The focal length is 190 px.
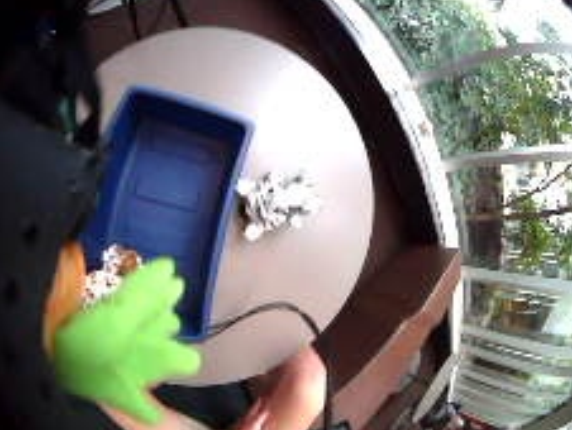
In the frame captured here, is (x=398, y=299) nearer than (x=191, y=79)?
No

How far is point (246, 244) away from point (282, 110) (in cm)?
32.7

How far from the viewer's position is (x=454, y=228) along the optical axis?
123.7cm

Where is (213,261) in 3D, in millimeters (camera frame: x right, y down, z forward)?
(-113, 72, 285)

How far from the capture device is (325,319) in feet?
1.613

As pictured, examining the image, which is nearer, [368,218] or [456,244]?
[368,218]

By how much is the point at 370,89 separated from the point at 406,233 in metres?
1.125

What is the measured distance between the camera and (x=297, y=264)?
1.493 ft

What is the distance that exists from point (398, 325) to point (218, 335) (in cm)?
83.4

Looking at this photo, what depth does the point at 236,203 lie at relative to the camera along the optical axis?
394 millimetres

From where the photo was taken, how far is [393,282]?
3.427 ft

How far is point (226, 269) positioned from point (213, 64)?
464 millimetres

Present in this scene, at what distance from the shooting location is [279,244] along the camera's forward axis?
1.434 feet

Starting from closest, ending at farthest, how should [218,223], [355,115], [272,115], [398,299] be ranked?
[218,223] < [272,115] < [398,299] < [355,115]

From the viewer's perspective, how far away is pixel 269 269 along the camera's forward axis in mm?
426

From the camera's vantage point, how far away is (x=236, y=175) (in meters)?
0.306

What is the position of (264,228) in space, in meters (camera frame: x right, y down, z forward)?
(-0.044, 0.028, 0.386)

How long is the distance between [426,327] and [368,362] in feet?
1.620

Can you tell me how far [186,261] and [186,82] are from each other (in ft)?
1.233

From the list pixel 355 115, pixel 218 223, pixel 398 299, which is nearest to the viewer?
pixel 218 223

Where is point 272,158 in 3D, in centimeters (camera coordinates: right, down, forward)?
(-3.3, -12.9, 42.6)

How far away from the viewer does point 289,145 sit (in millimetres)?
443

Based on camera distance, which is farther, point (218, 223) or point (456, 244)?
point (456, 244)
